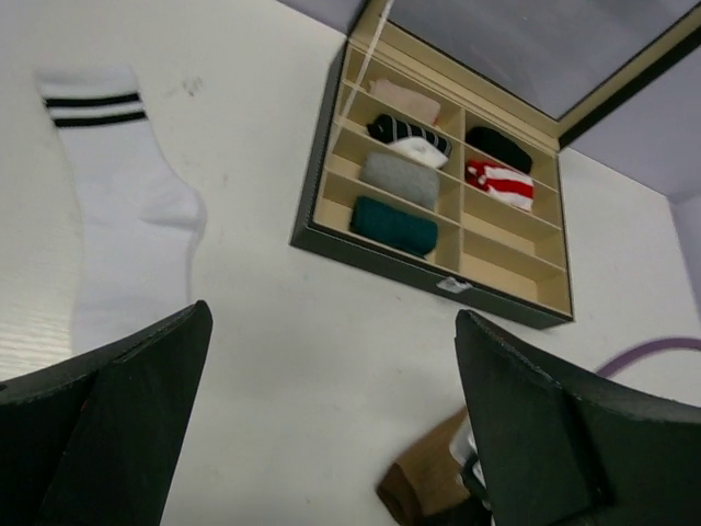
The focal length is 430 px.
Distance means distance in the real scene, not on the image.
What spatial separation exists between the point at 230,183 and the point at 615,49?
47.0cm

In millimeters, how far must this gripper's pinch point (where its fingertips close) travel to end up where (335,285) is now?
270

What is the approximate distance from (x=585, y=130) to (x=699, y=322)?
418 mm

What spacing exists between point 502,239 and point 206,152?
36.2 cm

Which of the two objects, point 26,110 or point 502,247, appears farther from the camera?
point 502,247

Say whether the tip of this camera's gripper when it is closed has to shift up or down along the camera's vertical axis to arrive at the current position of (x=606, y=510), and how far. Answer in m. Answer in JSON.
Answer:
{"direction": "down", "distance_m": 0.020}

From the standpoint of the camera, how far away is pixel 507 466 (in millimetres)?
99

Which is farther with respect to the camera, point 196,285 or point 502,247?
point 502,247

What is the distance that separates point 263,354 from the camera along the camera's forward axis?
0.36 meters

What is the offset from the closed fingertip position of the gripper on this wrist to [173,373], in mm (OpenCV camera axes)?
(-43, 12, -31)

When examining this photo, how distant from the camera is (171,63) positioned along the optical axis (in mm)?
417

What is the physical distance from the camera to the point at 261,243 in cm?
39.8

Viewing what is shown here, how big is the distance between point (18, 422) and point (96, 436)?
2.2 cm

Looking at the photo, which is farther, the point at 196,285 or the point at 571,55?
the point at 571,55

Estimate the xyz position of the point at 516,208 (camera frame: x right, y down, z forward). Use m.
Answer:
(0.202, -0.069, 0.514)

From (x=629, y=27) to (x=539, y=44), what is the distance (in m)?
0.09

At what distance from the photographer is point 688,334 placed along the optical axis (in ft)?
2.25

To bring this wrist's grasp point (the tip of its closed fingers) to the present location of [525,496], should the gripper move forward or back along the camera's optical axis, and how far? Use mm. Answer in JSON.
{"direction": "back", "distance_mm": 60}

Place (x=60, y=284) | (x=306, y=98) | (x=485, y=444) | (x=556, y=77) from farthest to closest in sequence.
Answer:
(x=556, y=77)
(x=306, y=98)
(x=60, y=284)
(x=485, y=444)

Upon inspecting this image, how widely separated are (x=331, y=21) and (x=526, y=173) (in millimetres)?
318

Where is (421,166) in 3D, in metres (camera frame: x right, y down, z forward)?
(0.077, -0.106, 0.457)

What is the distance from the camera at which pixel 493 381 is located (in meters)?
0.11

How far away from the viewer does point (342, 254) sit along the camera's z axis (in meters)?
0.41

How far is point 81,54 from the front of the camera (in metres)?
0.38

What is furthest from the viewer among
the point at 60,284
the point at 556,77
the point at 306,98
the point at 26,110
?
the point at 556,77

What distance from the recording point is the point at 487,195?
49.6cm

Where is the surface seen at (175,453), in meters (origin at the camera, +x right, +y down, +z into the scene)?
(-0.049, 0.053, 0.121)
